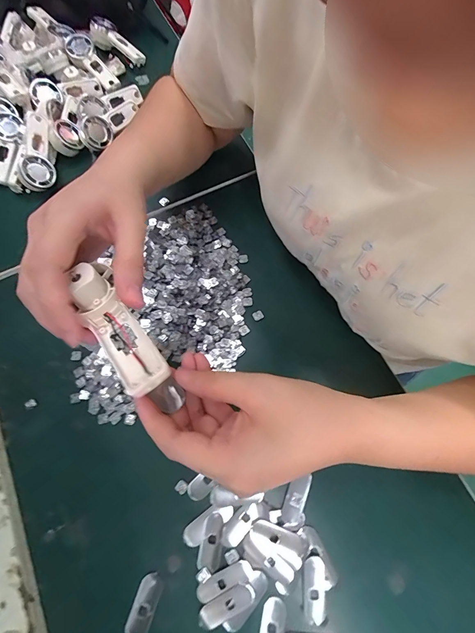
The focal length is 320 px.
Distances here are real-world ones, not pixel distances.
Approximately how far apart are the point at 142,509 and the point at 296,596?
6.22 inches

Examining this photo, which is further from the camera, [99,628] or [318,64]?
[99,628]

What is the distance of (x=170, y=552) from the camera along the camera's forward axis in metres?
0.294

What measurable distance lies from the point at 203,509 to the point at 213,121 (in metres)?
0.393

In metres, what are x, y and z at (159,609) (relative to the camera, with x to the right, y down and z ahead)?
(-0.069, 0.259, 0.281)

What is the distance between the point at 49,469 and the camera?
1.042 ft

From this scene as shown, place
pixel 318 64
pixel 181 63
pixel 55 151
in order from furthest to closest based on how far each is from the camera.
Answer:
pixel 55 151, pixel 181 63, pixel 318 64

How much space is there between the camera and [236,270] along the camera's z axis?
0.380 m

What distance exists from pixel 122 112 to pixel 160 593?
1.813ft

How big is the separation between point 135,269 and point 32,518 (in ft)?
0.929

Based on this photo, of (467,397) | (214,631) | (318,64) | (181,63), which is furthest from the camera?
(181,63)

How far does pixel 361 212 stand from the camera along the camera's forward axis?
0.236 metres

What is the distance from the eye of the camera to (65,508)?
308 mm

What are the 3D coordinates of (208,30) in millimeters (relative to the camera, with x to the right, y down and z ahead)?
(-24, -231, 257)

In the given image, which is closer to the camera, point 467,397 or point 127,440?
point 467,397

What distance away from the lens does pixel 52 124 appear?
41.3cm

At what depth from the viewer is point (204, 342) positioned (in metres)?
0.353

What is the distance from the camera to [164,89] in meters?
0.330

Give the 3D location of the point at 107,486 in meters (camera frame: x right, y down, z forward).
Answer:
(-0.129, 0.168, 0.315)

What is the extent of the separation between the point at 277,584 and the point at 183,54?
49.6 centimetres

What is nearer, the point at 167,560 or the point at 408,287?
the point at 408,287

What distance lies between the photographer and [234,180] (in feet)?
1.379

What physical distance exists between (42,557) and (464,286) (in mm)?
416
